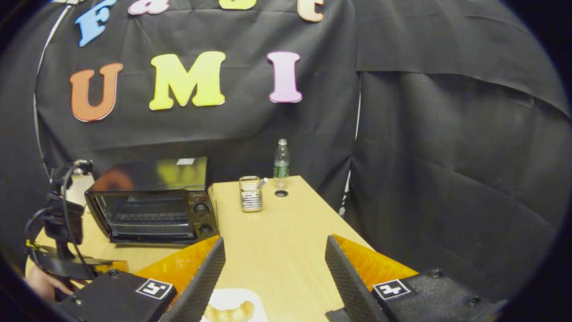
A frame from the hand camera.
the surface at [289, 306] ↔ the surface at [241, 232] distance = 0.28 meters
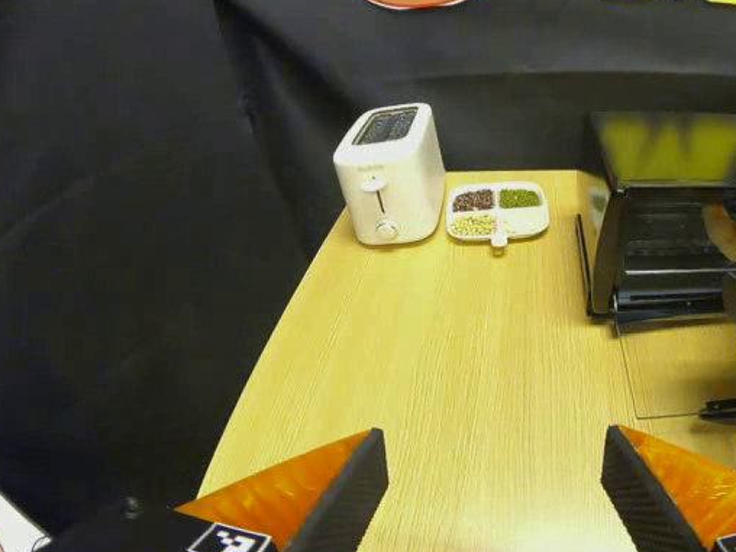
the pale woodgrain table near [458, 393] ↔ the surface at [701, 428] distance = 0.23 meters
